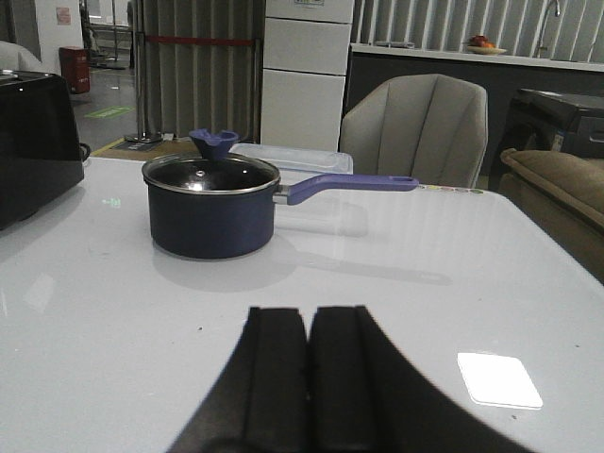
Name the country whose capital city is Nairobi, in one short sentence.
Nairobi is the capital of Kenya.
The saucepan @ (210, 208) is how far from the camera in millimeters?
Around 535 millimeters.
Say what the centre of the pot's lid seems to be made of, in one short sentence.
The centre of the lid seems to be made of glass.
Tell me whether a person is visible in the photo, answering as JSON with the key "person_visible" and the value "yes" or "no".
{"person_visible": "no"}
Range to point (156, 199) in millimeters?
It's roughly 554 millimeters from the lens.
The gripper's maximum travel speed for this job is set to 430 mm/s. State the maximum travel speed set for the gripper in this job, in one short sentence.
The gripper's maximum travel speed is set to 430 mm/s.
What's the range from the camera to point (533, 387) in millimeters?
It's about 405 millimeters away.
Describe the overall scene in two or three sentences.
A dark blue pot with a lid and a long purple-blue handle sits on a glossy white surface, with the dark shape of a gripper at the bottom of the view. Behind it are a padded light-coloured chair, a white cabinet and vertical grey slats or curtains. Part of a black object is visible on the left, and a brown cushion-like item is on the right.
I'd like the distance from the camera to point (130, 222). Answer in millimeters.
651 millimeters, roughly.
